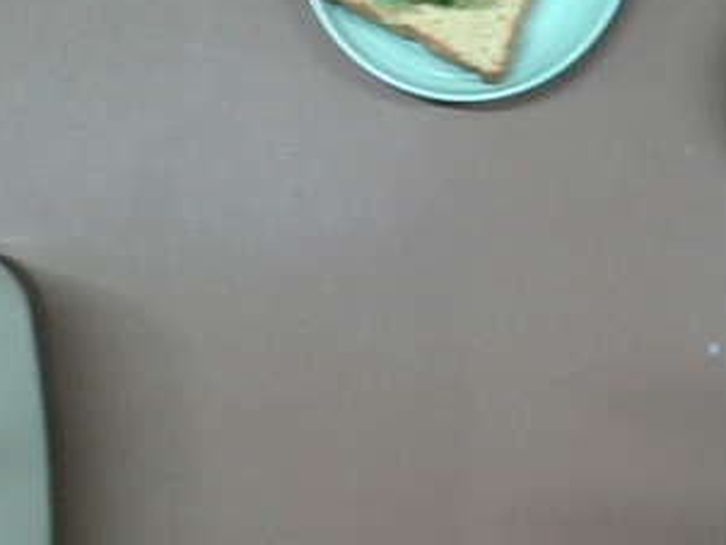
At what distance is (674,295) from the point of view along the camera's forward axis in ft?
1.872

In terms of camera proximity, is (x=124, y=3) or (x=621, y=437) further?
(x=124, y=3)

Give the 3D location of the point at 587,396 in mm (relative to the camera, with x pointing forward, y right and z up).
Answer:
(579, 143, -79)

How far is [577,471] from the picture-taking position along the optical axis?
1.902 ft

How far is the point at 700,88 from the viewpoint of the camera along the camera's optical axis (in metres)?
0.568

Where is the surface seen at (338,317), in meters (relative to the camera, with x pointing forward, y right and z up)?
(0.601, -0.014, -0.029)

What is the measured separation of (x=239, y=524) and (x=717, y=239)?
357 millimetres

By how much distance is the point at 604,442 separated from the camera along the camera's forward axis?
22.73 inches

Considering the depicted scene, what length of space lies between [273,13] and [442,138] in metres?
0.129

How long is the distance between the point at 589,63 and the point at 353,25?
145 millimetres

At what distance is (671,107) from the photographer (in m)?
0.570

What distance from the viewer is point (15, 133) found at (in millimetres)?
628

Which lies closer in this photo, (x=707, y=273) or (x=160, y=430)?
(x=707, y=273)

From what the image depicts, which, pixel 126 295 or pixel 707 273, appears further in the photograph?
pixel 126 295

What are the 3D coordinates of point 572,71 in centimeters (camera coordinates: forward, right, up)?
(57.8, 12.9, 12.2)

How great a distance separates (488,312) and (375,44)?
6.93 inches

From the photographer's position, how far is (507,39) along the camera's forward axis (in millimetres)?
562

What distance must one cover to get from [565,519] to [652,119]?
0.845ft

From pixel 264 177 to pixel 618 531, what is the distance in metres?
0.319

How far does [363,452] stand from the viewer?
599mm

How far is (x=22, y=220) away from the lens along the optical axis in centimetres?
62.8
